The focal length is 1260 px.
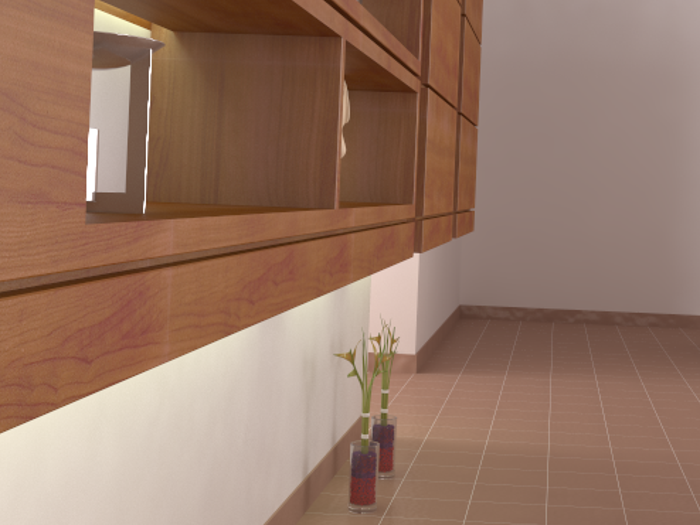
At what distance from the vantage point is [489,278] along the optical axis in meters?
9.53

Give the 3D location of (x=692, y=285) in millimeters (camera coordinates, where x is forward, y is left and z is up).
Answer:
(9282, -2572, -178)

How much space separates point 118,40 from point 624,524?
2.85m

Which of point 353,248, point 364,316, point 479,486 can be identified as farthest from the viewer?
point 364,316

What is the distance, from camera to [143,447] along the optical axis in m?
2.29

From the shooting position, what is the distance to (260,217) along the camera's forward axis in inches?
57.5

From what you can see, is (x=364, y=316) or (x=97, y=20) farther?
(x=364, y=316)

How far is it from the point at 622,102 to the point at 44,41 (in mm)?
8810

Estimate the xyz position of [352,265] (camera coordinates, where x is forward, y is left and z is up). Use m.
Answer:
(2.13, 0.00, 0.00)

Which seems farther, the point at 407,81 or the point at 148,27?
the point at 407,81

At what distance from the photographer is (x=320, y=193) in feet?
6.39

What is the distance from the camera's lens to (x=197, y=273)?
122cm

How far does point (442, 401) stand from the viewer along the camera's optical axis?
5.78m

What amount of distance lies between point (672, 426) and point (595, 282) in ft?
13.8

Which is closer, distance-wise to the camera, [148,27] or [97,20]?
[97,20]

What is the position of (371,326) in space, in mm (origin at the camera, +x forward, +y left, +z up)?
(6655, -119, -333)

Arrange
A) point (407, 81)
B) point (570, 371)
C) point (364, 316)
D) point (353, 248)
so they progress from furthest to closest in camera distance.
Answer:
point (570, 371), point (364, 316), point (407, 81), point (353, 248)

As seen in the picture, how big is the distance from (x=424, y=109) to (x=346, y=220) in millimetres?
1215

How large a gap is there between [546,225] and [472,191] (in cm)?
455

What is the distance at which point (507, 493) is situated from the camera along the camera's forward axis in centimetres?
405

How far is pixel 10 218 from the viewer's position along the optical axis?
2.66 feet

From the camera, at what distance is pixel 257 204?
77.4 inches

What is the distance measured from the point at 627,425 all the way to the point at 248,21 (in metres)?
3.85
